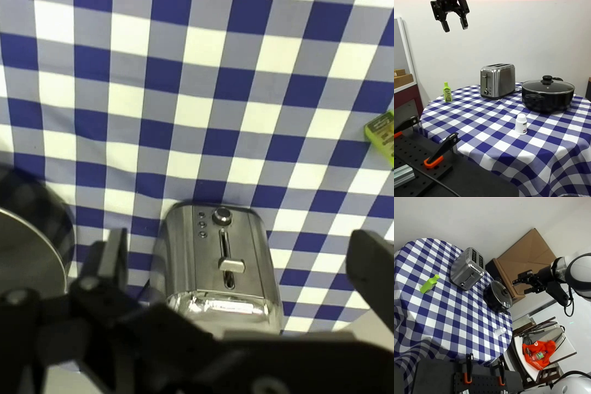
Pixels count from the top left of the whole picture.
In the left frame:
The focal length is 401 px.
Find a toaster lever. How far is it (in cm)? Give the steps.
Position in the image: (232, 265)
Edge pixels: (218, 265), (245, 267)
Size in the image = √((245 - 218)² + (267 - 265)²) = 27 px
Actual size ≈ 3.1 cm
Distance from the camera = focal length · actual size / size in the image = 401 · 3.1 / 27 = 46.0 cm
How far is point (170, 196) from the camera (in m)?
0.59
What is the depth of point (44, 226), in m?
0.54
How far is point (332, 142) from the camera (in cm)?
53.0
